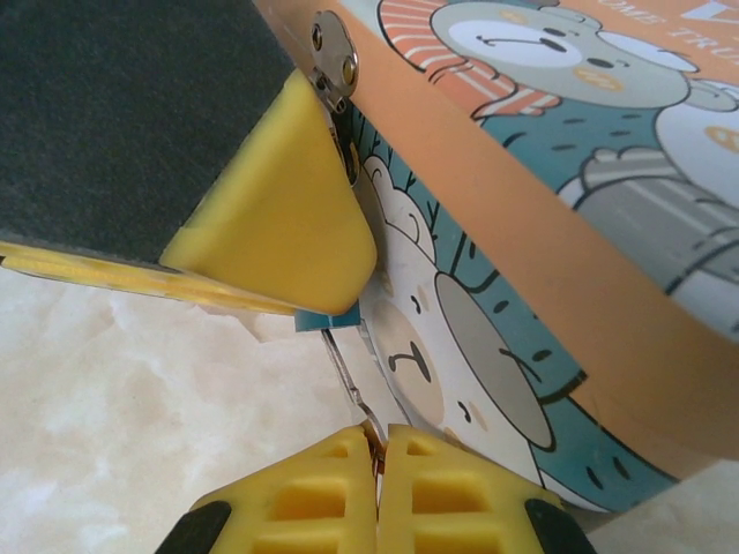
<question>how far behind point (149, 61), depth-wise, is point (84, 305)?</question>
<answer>12.7 cm.</answer>
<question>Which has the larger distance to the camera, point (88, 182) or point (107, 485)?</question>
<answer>Point (107, 485).</answer>
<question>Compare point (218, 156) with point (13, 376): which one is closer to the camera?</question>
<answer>Point (218, 156).</answer>
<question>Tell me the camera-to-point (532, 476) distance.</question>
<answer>7.1 cm.</answer>
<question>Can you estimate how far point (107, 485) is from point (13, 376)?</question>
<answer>6.4 cm.</answer>
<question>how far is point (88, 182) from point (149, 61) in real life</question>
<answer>1.9 cm.</answer>
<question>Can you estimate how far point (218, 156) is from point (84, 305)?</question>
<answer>16.0 cm.</answer>
